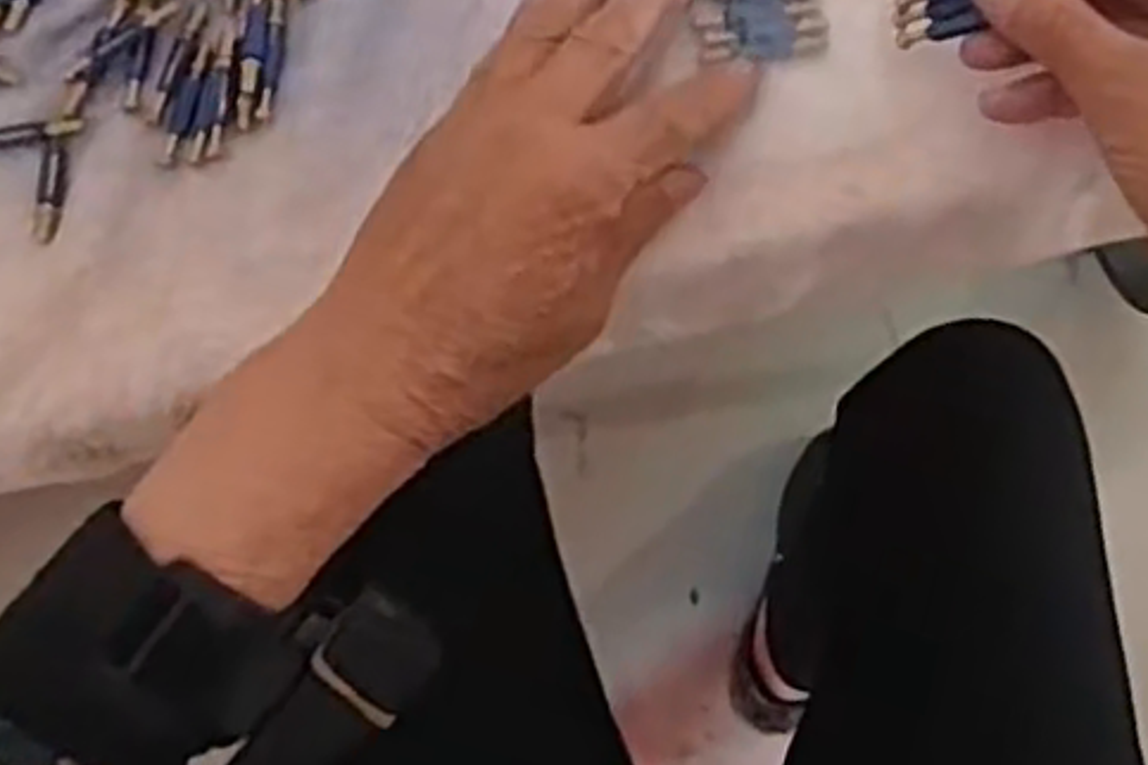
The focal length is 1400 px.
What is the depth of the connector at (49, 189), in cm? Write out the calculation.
Endpoints: (58, 133), (45, 246)
True size ≈ 3.3 cm
Size in pixels = √((58 − 45)² + (246 − 133)²) = 114 px
Depth = focal length × true size / size in pixels = 1400 × 3.3 / 114 = 40.5 cm
